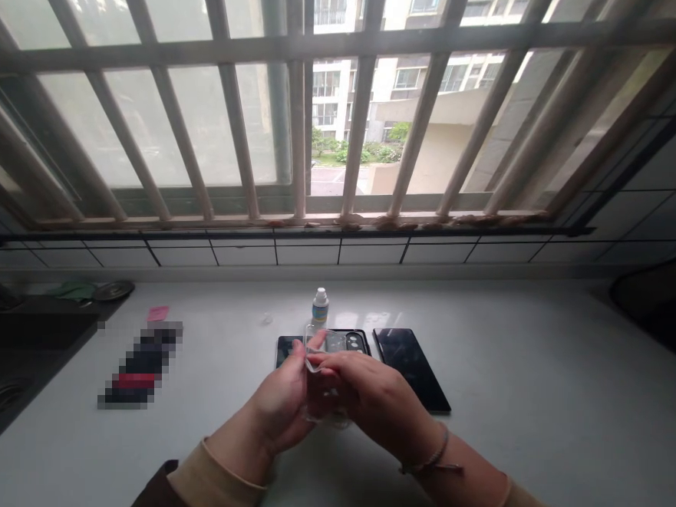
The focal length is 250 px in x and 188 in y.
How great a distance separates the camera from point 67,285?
1.616 ft

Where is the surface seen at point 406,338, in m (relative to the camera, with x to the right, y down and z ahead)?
(0.121, 0.210, 0.501)

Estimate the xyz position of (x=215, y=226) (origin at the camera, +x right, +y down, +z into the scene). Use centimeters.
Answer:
(-27.1, -8.0, 50.2)

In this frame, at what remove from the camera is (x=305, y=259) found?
59.9cm

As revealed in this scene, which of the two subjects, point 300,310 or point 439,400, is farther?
point 300,310

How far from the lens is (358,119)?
1.328ft

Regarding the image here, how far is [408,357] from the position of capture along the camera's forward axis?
46.2 cm

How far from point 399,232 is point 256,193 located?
1.081ft

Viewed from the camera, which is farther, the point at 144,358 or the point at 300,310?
the point at 300,310

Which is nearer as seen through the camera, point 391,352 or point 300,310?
point 391,352

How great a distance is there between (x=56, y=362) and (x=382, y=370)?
583mm

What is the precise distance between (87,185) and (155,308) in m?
0.374

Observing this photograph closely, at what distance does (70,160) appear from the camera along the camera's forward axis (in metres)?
0.366

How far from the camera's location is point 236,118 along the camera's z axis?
14.38 inches

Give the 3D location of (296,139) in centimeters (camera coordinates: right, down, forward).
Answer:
(-7.2, -26.5, 41.2)

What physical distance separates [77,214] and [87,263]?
7.16 inches

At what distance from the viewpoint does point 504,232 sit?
0.618m

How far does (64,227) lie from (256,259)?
1.490 feet

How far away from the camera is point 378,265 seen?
0.644m

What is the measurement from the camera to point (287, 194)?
18.35 inches

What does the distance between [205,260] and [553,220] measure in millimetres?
774
